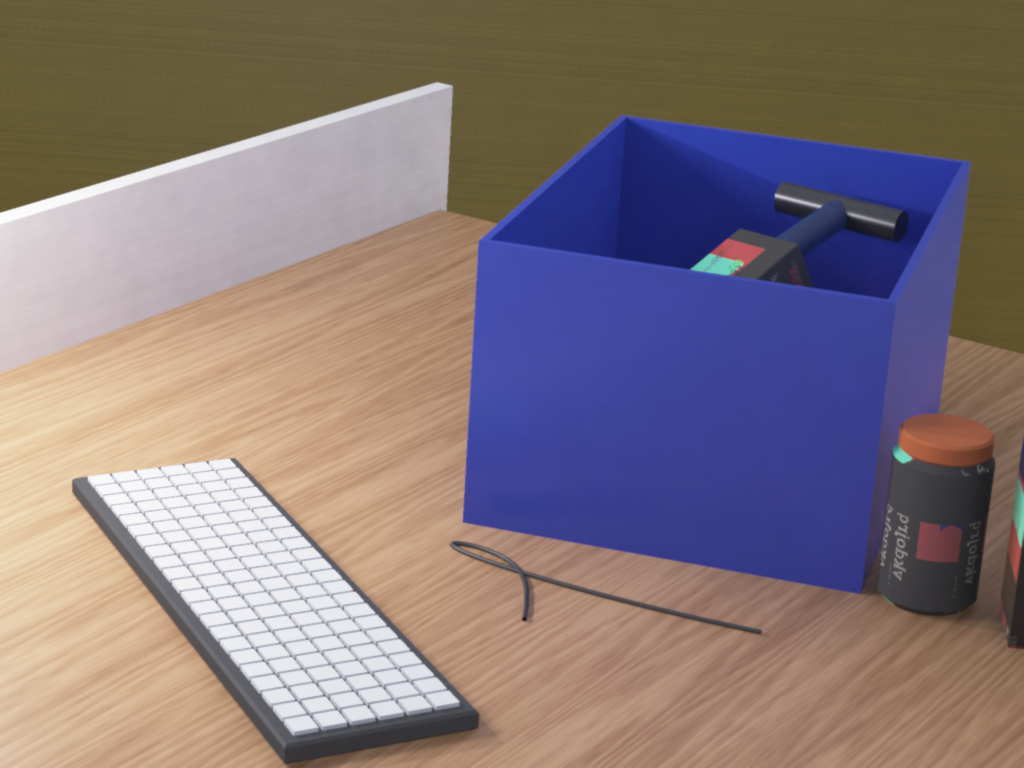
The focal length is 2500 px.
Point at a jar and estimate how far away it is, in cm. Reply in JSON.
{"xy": [936, 514], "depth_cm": 172.6}
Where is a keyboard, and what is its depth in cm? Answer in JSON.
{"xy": [272, 612], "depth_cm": 166.5}
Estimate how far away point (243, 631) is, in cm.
163.7
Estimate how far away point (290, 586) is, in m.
1.704
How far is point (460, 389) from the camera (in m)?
2.123
